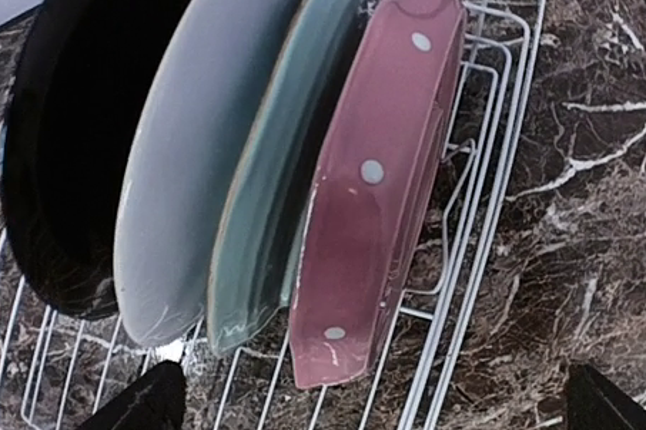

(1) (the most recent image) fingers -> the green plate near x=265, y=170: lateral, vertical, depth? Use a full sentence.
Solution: The arm brings its fingertips to the green plate near x=265, y=170 by translating the gripper 0.033 m to the left, 0.020 m up and 0.065 m forward.
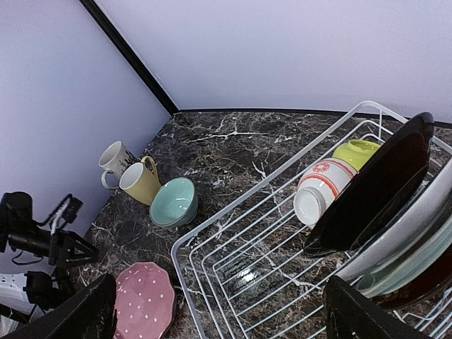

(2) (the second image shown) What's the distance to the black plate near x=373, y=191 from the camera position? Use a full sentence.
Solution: The depth at the black plate near x=373, y=191 is 0.174 m.
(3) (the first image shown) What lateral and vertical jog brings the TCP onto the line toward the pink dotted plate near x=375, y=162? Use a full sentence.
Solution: Aligning the claw with the pink dotted plate near x=375, y=162 in the gripper frame takes 0.000 m to the right and 0.025 m up.
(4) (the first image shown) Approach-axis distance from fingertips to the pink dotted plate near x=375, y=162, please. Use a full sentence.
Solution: Along where the gripper points, the separation between its tips and the pink dotted plate near x=375, y=162 is 0.060 m.
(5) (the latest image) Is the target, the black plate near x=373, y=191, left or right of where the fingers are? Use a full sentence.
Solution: To bring the tool in line with the black plate near x=373, y=191, nudge it right.
